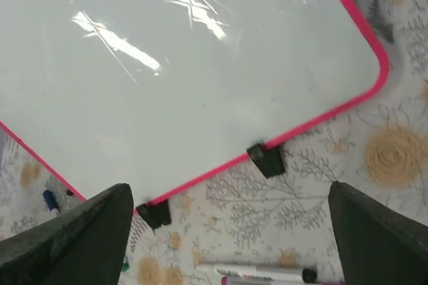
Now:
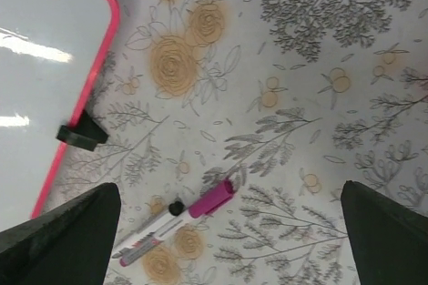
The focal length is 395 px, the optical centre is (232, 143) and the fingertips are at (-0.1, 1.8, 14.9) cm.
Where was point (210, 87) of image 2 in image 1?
[418, 200]
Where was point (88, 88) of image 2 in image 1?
[304, 128]
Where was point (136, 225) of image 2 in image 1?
[257, 260]
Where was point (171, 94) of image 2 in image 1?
[373, 179]
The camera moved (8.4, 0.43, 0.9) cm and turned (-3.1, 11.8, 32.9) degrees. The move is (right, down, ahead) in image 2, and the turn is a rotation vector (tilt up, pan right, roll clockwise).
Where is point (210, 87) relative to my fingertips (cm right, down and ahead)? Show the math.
Match in image 1: (418, 200)
Lens distortion: small
With the camera's turn undone = (418, 200) rotated by (3.1, -11.8, -32.9) degrees = (325, 96)
Disparity in x = 325 - 210 = 115 px
Pixels from centre = 325 - 232 = 93 px
Depth = (focal length * move right - pixels from centre * move ahead) / disparity = (395 * 8.4 - 93 * 0.9) / 115 = (3318 - 83.7) / 115 = 3234.3 / 115 = 28.1 cm
Right of the camera = (x - centre x) * depth / focal length = (210 - 232) * 28.1 / 395 = -1.6 cm
Down from the camera = (y - centre y) * depth / focal length = (87 - 143) * 28.1 / 395 = -4.0 cm
Offset = (right, down, depth) - fingertips = (-1.6, -4.0, 28.1) - (-0.1, 1.8, 14.9) = (-1.5, -5.8, 13.2) cm
Is that point where the fingertips would close? no
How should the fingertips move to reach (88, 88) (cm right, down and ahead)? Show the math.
Match in image 1: (304, 128)
Lens distortion: small
With the camera's turn undone = (304, 128) rotated by (3.1, -11.8, -32.9) degrees = (201, 94)
Disparity in x = 201 - 88 = 113 px
Pixels from centre = 201 - 232 = -31 px
Depth = (focal length * move right - pixels from centre * move ahead) / disparity = (395 * 8.4 - (-31) * 0.9) / 113 = (3318 - (-27.9)) / 113 = 3345.9 / 113 = 29.6 cm
Right of the camera = (x - centre x) * depth / focal length = (88 - 232) * 29.6 / 395 = -10.8 cm
Down from the camera = (y - centre y) * depth / focal length = (88 - 143) * 29.6 / 395 = -4.1 cm
Offset = (right, down, depth) - fingertips = (-10.8, -4.1, 29.6) - (-0.1, 1.8, 14.9) = (-10.7, -5.9, 14.7) cm
Is that point where the fingertips would close? no
